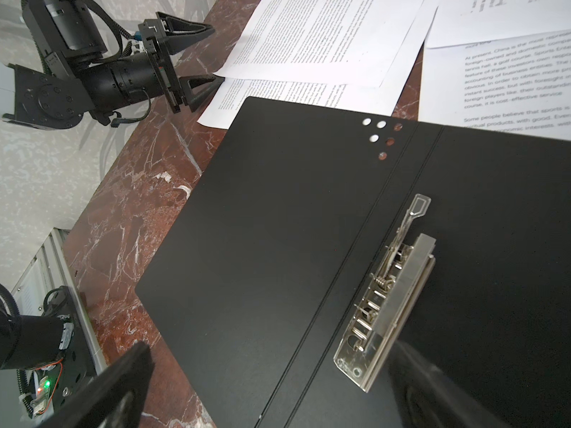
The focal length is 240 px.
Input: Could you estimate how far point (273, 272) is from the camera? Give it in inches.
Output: Roughly 9.2 in
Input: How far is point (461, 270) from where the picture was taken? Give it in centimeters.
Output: Roughly 17.1 cm
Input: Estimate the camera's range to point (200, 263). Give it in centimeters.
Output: Roughly 27.9 cm
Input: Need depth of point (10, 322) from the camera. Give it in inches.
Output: Roughly 10.7 in
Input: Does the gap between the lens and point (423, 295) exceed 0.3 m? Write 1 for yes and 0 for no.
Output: 0
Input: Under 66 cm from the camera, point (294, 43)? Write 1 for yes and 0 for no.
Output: 1
